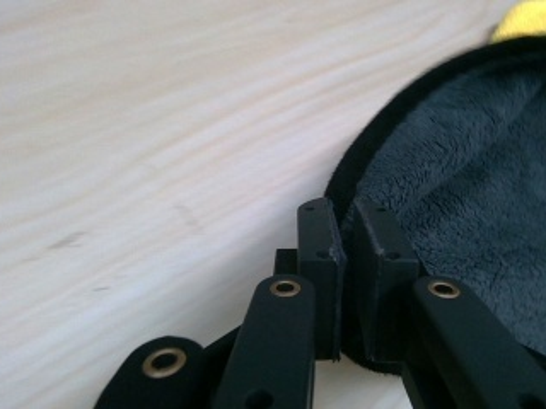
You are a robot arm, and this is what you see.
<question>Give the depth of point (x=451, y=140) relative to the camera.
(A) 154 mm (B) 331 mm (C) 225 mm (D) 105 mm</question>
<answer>A</answer>
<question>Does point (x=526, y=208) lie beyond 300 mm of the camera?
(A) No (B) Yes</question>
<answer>A</answer>
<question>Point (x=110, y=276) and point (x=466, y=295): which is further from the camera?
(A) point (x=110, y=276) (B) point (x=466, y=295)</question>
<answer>A</answer>
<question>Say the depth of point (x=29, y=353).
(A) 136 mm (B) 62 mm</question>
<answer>A</answer>
